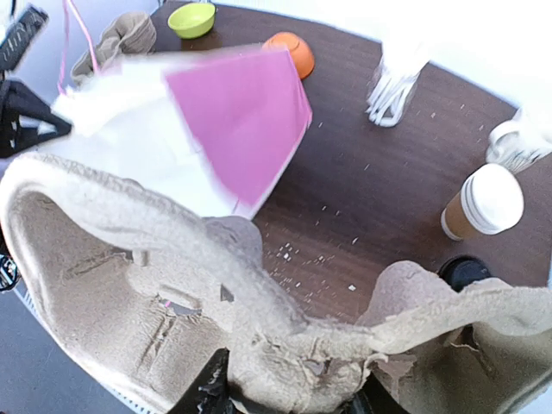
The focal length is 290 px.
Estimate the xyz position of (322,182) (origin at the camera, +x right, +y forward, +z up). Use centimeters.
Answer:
(6.5, 45.2, 3.4)

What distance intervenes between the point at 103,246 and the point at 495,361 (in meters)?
0.166

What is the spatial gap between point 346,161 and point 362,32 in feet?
1.175

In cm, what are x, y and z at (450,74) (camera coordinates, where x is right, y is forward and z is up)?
(38.0, 53.2, 29.0)

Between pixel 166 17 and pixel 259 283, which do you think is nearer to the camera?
pixel 259 283

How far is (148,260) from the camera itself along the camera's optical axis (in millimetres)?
113

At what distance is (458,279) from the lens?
0.950 ft

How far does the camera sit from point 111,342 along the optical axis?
0.101m

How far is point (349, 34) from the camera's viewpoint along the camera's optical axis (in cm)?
57.9

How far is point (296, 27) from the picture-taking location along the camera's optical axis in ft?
1.945

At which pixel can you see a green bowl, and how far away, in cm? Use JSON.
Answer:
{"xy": [191, 19], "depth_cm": 59.8}

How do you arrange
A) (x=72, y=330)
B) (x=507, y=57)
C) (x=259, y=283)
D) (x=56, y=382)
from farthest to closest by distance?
(x=507, y=57) → (x=56, y=382) → (x=72, y=330) → (x=259, y=283)

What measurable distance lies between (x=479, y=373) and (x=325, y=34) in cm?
67.3

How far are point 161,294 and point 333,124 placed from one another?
1.433 ft

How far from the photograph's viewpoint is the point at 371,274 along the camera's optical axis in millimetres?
398

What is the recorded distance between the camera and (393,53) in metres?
0.341

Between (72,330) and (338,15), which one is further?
(338,15)

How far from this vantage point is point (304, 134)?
0.483m
